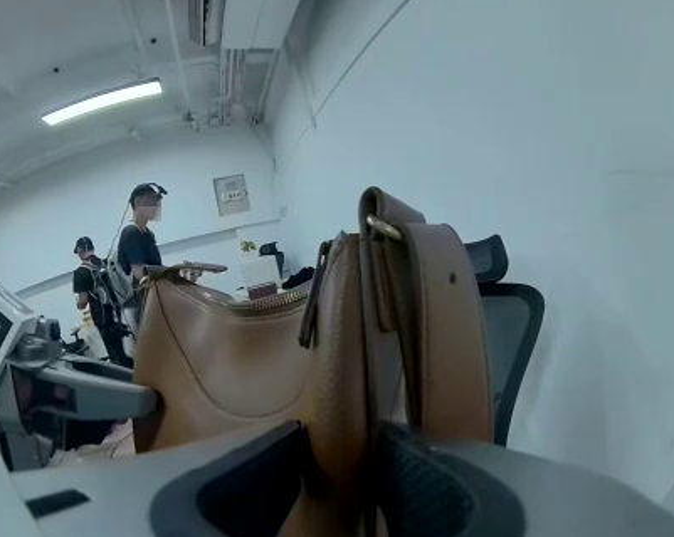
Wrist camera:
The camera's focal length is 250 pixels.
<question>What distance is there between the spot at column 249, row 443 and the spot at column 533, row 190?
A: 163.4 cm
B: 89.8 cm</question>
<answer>B: 89.8 cm</answer>
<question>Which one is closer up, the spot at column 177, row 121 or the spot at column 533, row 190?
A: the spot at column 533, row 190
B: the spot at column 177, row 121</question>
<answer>A: the spot at column 533, row 190</answer>
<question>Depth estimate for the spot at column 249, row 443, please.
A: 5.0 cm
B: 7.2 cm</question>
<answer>B: 7.2 cm</answer>
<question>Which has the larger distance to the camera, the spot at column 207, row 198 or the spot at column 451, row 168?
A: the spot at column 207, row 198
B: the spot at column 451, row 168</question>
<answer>A: the spot at column 207, row 198</answer>
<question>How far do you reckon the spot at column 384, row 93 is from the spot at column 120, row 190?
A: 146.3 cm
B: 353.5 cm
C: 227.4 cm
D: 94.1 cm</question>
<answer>B: 353.5 cm</answer>
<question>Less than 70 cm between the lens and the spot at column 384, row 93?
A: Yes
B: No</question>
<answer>B: No</answer>
